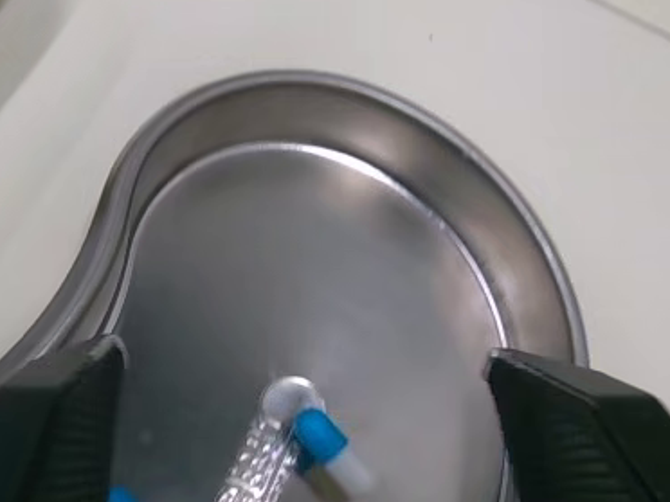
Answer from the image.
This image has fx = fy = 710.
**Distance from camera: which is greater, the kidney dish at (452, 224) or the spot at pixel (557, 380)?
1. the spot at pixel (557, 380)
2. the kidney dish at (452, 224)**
2

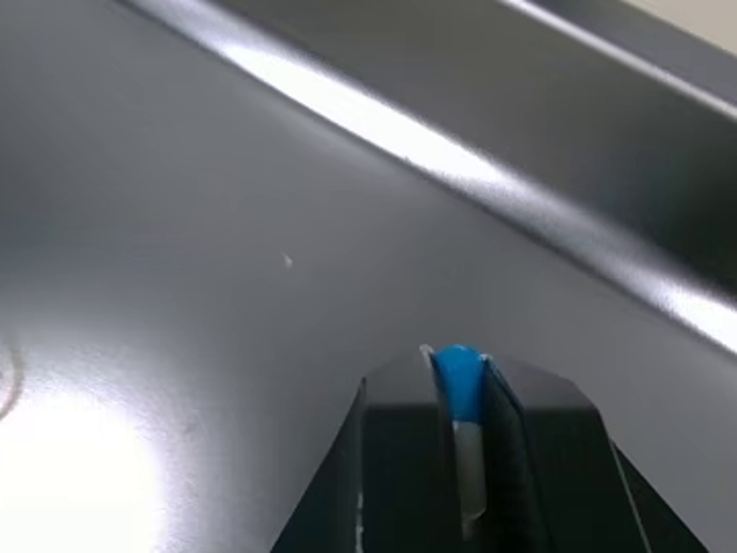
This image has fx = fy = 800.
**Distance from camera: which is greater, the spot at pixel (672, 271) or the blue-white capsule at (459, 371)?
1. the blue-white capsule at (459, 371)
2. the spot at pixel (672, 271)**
2

